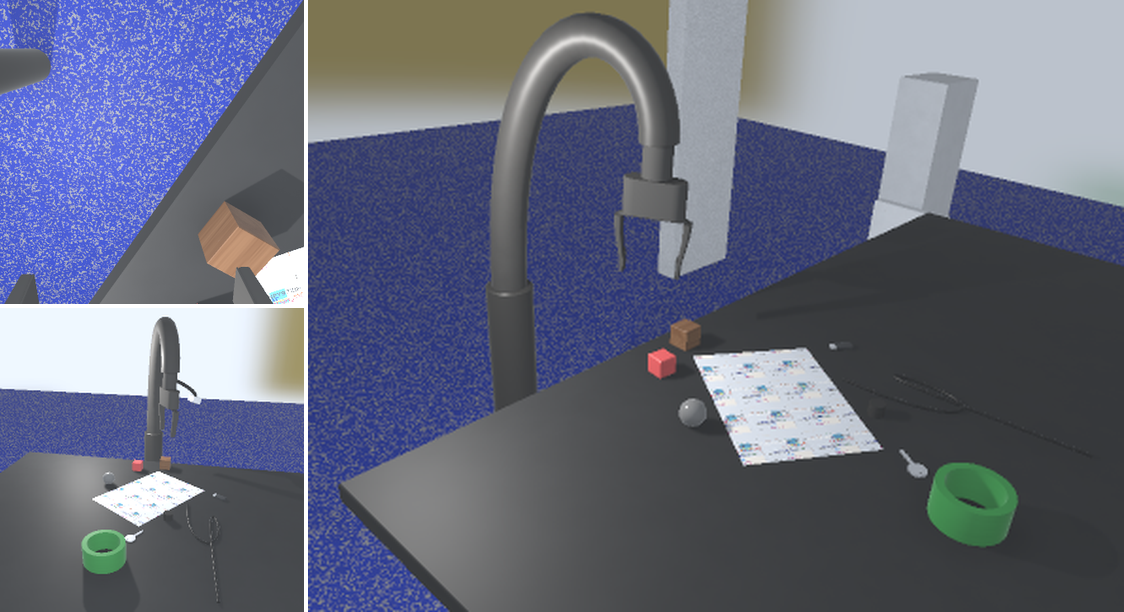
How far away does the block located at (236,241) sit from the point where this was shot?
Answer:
about 8.6 in
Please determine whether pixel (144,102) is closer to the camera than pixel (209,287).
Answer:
no
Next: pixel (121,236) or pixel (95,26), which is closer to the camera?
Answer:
pixel (95,26)
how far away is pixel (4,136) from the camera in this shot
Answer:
about 34.7 in
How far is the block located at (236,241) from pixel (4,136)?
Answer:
about 33.1 in
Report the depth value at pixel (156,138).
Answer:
about 35.6 in
